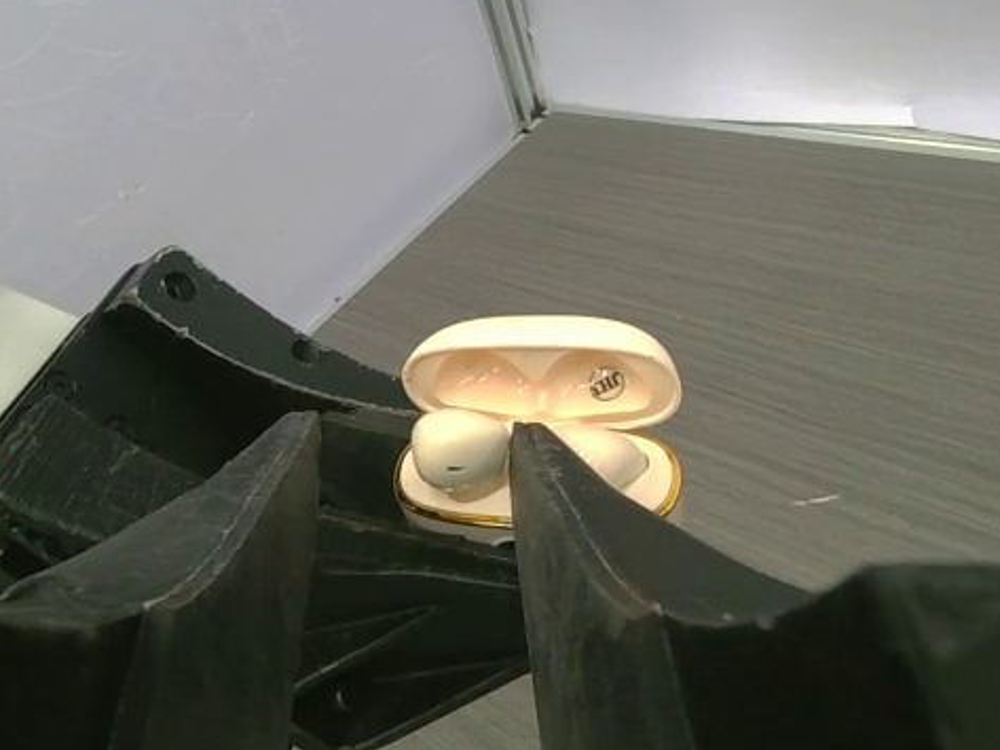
How far off is the earbud near (457,442) from the hand's fingertips? Answer in a sentence. Answer: The earbud near (457,442) is located 1.0 cm from the end effector's fingertips.
How far off is the cream-white charging case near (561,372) from the hand's fingertips? Answer in a sentence. Answer: The cream-white charging case is located 3.1 cm from the end effector's fingertips.
